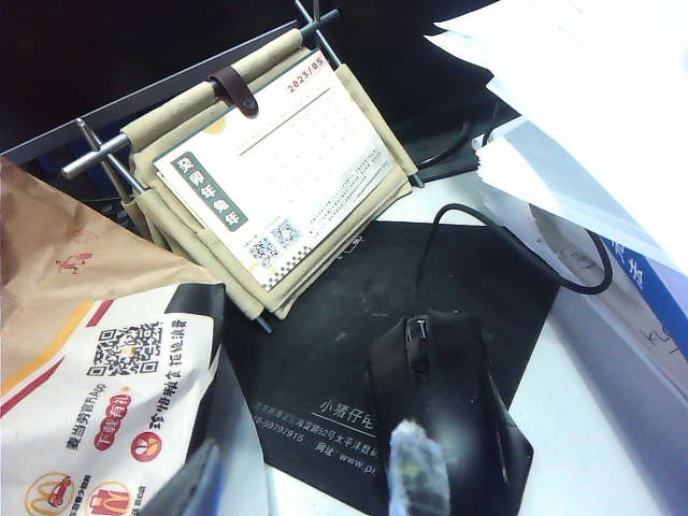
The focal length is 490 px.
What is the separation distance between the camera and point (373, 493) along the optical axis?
22.6 centimetres

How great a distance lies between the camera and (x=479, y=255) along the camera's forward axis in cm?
32.7

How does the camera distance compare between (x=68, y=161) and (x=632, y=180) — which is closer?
(x=632, y=180)

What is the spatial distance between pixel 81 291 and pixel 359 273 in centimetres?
17.9

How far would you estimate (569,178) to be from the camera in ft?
0.716

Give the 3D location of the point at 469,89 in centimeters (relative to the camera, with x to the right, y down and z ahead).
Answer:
(10.4, -14.6, 42.8)

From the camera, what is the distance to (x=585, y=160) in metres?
0.191

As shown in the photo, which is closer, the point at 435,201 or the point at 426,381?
the point at 426,381

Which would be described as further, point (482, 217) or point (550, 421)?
point (482, 217)

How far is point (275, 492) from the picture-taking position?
0.802ft

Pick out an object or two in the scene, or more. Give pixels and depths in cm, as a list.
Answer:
- desk calendar (281, 183): 35.7 cm
- black mouse (447, 397): 20.7 cm

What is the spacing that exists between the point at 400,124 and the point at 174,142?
22.8cm

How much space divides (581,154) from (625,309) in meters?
0.089

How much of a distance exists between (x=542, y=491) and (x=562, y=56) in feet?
0.659

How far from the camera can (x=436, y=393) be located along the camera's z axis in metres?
0.210

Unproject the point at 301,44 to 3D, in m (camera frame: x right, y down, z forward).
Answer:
(-0.039, -0.169, 0.392)

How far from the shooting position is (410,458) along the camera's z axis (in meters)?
0.196

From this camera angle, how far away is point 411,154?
45.6 cm
